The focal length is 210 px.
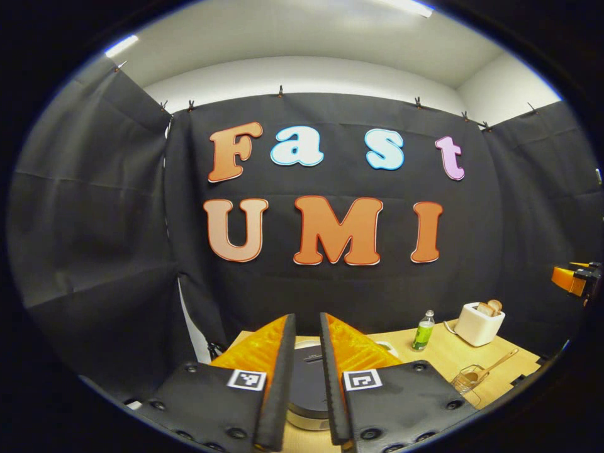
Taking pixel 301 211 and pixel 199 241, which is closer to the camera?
pixel 301 211

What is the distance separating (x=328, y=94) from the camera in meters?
0.834

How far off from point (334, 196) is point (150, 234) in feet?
2.861

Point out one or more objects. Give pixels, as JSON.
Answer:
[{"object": "rice cooker", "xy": [307, 384]}, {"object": "white toaster", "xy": [477, 324]}]

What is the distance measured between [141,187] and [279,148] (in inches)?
27.16

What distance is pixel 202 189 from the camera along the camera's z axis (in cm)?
88.2

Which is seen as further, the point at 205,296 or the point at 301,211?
the point at 205,296

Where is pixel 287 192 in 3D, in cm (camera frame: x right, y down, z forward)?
(-6.0, -16.1, 83.6)

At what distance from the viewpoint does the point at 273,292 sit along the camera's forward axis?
33.41 inches

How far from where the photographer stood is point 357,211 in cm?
80.7

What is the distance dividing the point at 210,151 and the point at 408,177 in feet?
3.153

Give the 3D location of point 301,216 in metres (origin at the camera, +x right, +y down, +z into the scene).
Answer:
(-0.004, -0.049, 0.828)

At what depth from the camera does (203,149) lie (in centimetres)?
87.1

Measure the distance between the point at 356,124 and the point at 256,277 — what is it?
36.99 inches

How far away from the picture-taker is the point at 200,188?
2.901 ft

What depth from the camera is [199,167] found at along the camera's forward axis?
871mm

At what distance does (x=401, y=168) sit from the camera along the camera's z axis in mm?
807
